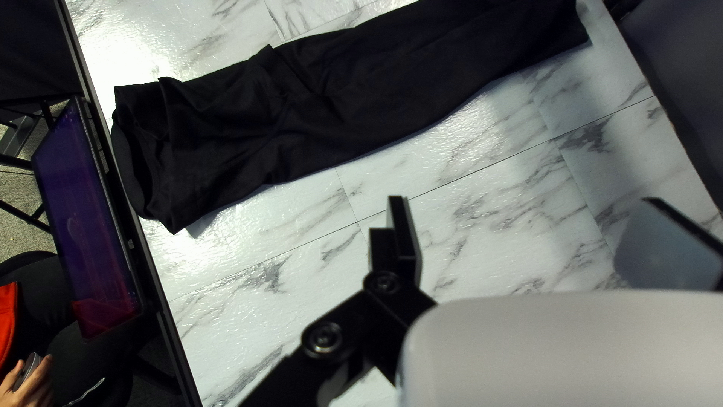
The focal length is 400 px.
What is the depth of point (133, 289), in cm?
59.0
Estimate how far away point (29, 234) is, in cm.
149.6
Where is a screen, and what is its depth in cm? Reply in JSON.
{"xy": [83, 203], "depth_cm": 63.9}
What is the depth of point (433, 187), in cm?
57.7
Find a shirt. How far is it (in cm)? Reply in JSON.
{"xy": [316, 106], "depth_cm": 57.2}
